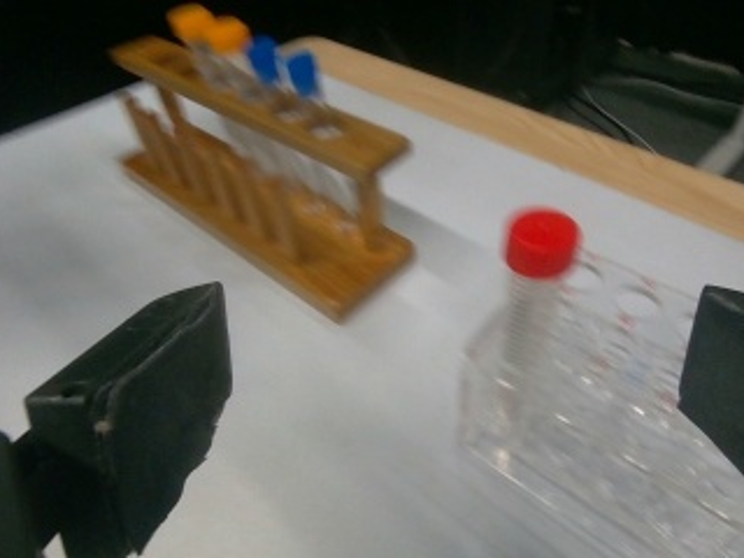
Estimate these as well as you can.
<question>Width of the red screw cap at 542,238 please. Tell me briefly.</question>
<answer>Roughly 19 millimetres.</answer>
<question>The orange cap at 187,31 and the red screw cap at 542,238: which of them is farther from the lens? Tell me briefly.</question>
<answer>The orange cap is further.</answer>
